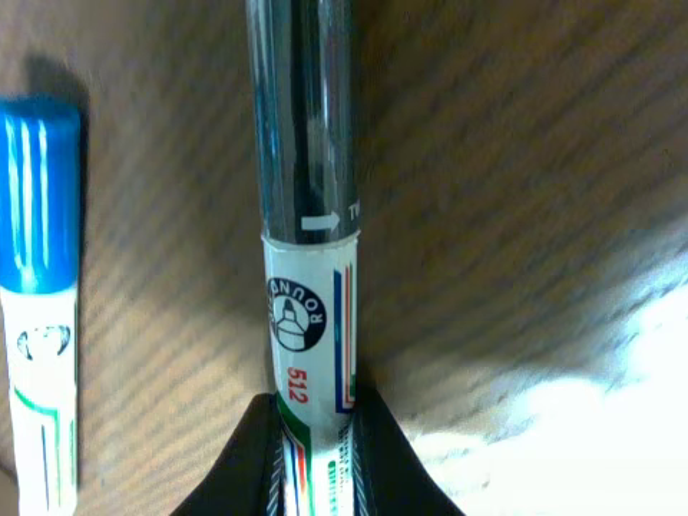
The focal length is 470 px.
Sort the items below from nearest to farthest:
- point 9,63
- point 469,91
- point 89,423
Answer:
point 469,91 → point 9,63 → point 89,423

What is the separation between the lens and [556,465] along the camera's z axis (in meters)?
0.089

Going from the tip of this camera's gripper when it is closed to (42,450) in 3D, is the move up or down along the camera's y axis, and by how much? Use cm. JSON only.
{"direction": "down", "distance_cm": 1.7}

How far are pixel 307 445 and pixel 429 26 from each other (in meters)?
0.069

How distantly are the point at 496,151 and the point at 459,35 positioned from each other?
0.055ft

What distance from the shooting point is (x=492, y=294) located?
0.256ft

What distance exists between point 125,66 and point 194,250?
36mm

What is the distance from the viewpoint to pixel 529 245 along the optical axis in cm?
7.2

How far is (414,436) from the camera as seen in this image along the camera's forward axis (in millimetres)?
96

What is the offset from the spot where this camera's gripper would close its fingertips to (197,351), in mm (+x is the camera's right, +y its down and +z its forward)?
(-30, -13, 11)

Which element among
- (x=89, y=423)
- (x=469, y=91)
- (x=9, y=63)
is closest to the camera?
(x=469, y=91)

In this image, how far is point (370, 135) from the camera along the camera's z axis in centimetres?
7.2

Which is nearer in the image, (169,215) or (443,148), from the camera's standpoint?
(443,148)

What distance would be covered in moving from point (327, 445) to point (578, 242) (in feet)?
0.174

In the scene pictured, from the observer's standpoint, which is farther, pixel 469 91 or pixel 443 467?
pixel 443 467

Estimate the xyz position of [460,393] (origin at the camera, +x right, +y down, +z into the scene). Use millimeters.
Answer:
(22, 25, 88)

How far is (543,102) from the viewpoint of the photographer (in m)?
0.064

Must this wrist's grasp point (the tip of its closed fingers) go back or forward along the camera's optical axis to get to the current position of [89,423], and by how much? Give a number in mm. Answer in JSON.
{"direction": "forward", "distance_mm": 38}

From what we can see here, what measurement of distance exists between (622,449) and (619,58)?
6.5 centimetres

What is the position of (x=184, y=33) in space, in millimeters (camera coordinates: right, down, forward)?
(-26, -36, 74)

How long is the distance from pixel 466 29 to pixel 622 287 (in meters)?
0.044

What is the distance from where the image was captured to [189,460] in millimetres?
125

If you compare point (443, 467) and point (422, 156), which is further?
point (443, 467)

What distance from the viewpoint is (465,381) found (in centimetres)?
8.7

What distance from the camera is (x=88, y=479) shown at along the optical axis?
14.7cm

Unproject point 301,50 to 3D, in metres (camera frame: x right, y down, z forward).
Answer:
(-0.005, -0.026, 0.058)

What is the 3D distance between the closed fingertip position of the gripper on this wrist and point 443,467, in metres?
0.027
